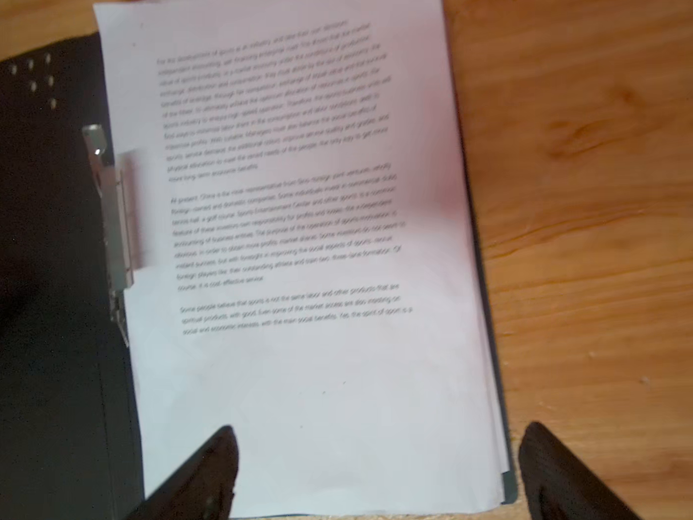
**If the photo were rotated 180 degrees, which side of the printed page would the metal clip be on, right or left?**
right

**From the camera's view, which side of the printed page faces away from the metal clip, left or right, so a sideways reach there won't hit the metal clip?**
right

